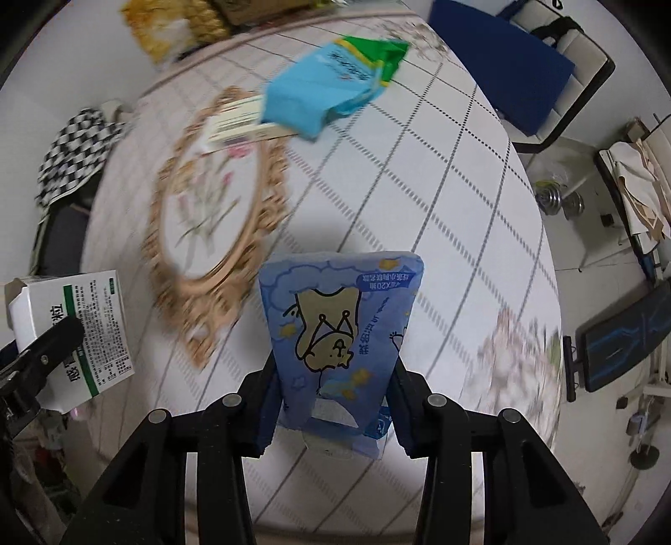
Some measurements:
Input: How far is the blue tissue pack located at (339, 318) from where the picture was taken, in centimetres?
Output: 8.3 cm
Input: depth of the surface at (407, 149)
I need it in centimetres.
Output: 22.2 cm
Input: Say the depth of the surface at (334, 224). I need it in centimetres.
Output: 22.0 cm
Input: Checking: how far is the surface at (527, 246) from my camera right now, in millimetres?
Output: 186 mm
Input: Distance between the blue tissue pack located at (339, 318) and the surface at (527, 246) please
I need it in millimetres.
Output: 209 mm
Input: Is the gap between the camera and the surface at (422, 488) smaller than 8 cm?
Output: no
